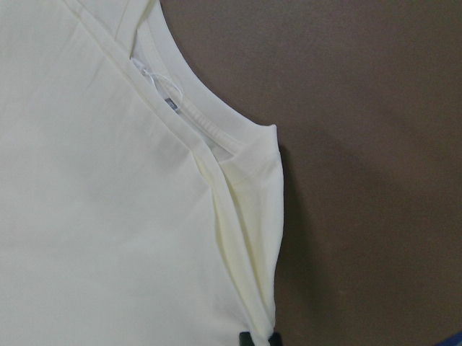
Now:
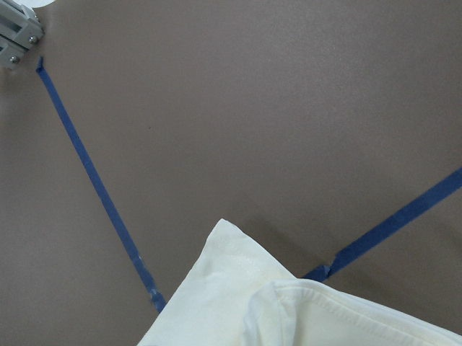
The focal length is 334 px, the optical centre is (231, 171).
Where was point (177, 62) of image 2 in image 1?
out of view
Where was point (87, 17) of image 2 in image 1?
out of view
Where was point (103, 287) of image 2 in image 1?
out of view
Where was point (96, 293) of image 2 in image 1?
out of view
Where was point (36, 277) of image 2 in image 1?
out of view
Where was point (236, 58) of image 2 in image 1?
out of view
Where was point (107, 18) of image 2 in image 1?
out of view
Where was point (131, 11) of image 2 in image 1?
out of view
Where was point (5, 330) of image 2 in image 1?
out of view
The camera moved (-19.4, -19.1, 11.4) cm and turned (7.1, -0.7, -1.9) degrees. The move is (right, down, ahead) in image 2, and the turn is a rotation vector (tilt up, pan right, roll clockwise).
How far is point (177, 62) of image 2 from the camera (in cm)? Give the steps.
In image 1: out of view, so can't triangulate
Depth by eye ≈ 31.1 cm
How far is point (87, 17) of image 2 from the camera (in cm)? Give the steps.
In image 1: out of view, so can't triangulate
Depth by eye ≈ 36.7 cm
